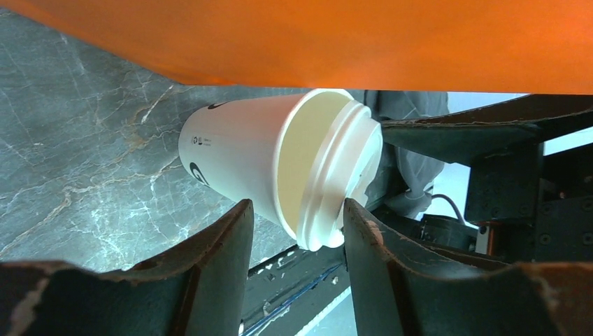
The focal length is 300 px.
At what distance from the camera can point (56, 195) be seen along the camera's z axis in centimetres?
16.7

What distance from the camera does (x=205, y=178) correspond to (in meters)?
0.20

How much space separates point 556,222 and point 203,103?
0.23 meters

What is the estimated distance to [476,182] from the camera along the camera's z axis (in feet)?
0.65

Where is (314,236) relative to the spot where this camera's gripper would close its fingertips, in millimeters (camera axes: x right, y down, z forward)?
(9, 16, 8)

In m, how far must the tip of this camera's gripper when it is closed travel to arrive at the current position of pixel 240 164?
0.04

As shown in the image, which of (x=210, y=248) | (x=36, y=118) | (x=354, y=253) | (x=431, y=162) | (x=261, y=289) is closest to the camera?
(x=210, y=248)

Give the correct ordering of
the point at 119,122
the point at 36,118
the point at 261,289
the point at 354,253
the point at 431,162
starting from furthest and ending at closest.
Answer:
the point at 431,162
the point at 261,289
the point at 119,122
the point at 36,118
the point at 354,253

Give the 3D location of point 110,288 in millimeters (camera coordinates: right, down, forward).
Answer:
(-26, 17, 41)

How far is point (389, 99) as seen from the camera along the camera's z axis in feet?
1.36

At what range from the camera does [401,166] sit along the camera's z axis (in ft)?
1.44

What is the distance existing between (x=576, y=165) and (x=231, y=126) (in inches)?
7.38

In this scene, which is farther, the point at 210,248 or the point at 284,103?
the point at 284,103

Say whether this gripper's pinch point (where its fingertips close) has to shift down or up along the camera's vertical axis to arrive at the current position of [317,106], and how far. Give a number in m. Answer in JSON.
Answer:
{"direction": "up", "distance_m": 0.052}

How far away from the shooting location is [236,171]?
0.17m

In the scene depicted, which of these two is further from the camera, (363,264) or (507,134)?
(507,134)

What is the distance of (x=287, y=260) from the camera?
1.104 ft

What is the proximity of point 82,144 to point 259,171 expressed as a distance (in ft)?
0.35

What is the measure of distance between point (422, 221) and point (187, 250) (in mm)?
429

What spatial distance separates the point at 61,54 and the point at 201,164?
0.09 m

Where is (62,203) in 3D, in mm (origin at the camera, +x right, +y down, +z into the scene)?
(-135, 19, 169)

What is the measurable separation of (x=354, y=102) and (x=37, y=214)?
18.1 centimetres

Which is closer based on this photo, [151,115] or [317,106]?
[317,106]

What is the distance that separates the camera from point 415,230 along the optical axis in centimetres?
44.8

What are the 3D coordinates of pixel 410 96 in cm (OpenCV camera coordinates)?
(14.9, -9.9, 41.2)

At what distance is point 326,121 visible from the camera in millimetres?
159

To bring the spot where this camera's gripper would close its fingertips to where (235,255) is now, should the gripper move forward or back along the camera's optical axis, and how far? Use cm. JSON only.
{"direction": "back", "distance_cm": 4.1}
